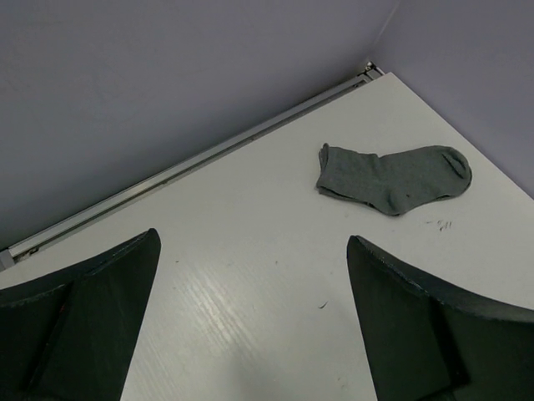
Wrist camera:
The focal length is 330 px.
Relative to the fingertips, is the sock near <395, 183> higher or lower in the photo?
higher
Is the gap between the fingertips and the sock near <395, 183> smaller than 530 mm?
yes
